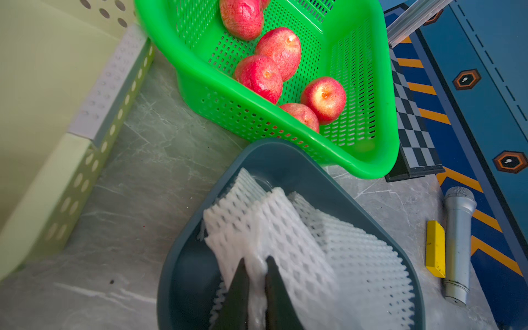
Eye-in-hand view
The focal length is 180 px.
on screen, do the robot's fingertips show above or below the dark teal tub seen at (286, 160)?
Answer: below
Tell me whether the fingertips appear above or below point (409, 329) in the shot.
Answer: above
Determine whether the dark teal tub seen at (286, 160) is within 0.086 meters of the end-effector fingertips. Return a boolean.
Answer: false
